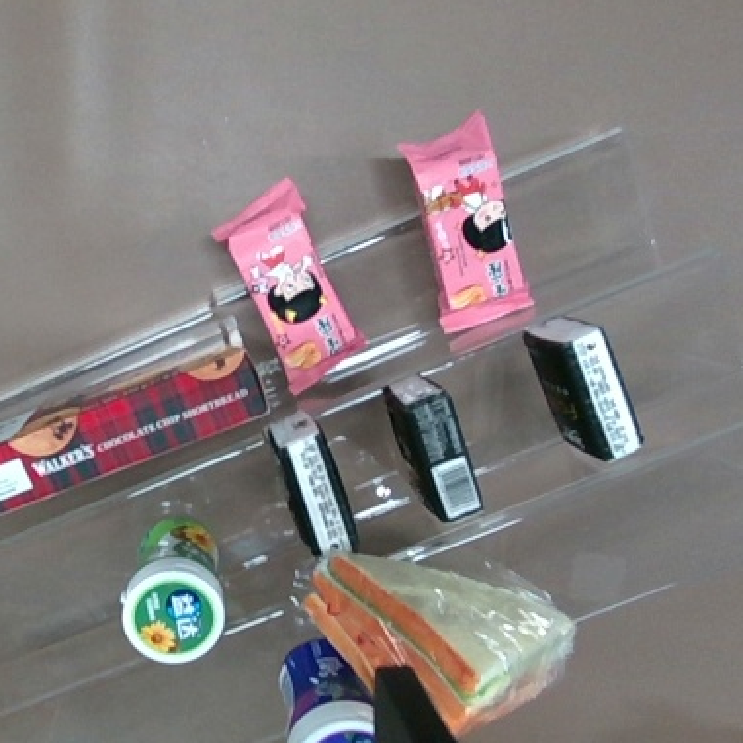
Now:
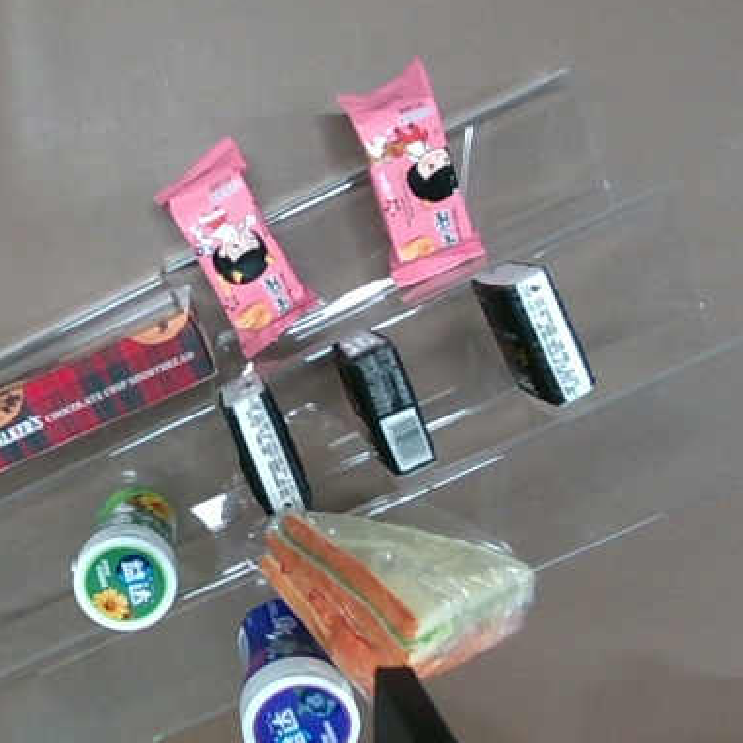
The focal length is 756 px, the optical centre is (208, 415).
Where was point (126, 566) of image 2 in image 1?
[176, 600]
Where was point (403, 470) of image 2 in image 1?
[451, 517]
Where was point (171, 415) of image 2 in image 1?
[219, 449]
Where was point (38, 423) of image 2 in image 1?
[89, 451]
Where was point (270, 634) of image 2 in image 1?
[316, 675]
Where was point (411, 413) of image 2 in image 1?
[462, 462]
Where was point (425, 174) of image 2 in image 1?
[481, 226]
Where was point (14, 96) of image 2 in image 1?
[75, 124]
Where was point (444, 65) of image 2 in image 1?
[500, 117]
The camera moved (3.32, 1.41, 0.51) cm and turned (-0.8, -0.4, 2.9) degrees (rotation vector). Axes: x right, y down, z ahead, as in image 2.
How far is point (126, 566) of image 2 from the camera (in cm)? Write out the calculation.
Match in image 1: (176, 600)
Lens distortion: small
Without the rotation = (176, 600) rotated by (0.8, 0.4, -2.9) degrees = (190, 590)
Parallax in x = 190 - 126 = 64 px
Pixels from centre = 190 - 208 = -18 px
Depth = (focal length * move right - pixels from centre * move ahead) / parallax = (756 * 3.32 - (-18) * 0.51) / 64 = (2509.92 - (-9.18)) / 64 = 2519.1 / 64 = 39.4 cm
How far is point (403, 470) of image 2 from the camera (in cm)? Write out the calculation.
Match in image 1: (451, 517)
Lens distortion: small
Without the rotation = (451, 517) rotated by (0.8, 0.4, -2.9) degrees = (461, 494)
Parallax in x = 461 - 403 = 58 px
Pixels from centre = 461 - 208 = 253 px
Depth = (focal length * move right - pixels from centre * move ahead) / parallax = (756 * 3.32 - 253 * 0.51) / 58 = (2509.92 - 129.03) / 58 = 2380.89 / 58 = 41.0 cm
